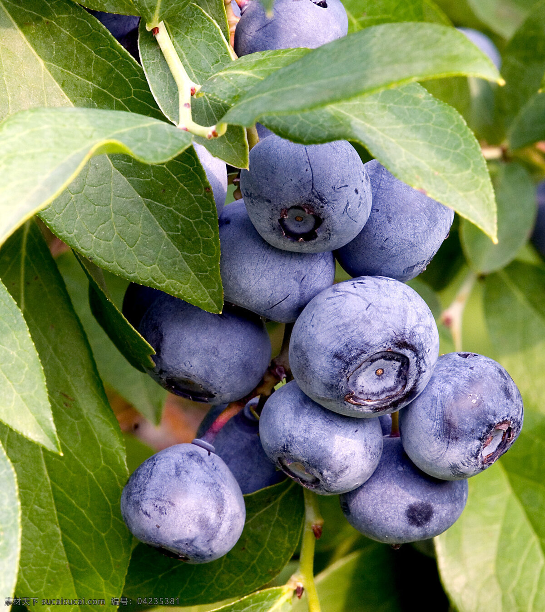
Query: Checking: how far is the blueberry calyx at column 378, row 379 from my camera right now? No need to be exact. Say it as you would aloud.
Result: Eleven centimetres.
